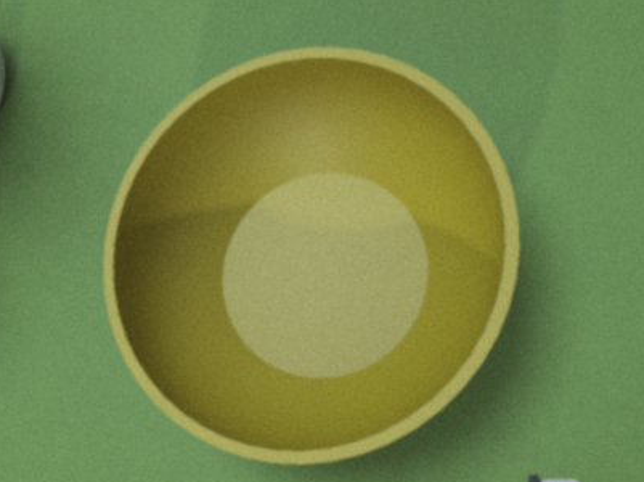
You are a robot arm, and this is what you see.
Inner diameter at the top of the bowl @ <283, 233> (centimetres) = 8.8 cm
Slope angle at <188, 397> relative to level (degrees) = 73°
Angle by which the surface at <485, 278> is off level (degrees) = 64°
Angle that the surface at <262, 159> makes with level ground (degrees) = 46°
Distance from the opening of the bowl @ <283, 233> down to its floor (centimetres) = 2.9 cm
